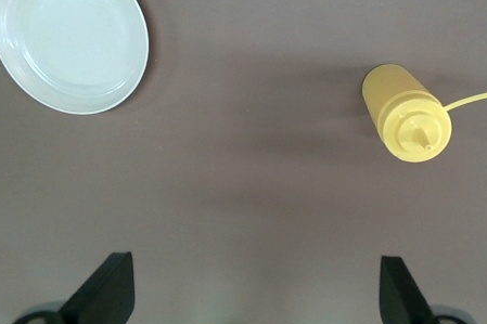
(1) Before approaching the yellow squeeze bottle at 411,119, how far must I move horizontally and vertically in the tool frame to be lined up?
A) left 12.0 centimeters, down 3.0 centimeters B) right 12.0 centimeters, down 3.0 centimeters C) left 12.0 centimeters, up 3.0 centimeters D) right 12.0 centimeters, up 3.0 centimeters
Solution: D) right 12.0 centimeters, up 3.0 centimeters
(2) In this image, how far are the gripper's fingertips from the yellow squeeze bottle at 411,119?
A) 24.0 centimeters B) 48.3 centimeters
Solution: A) 24.0 centimeters
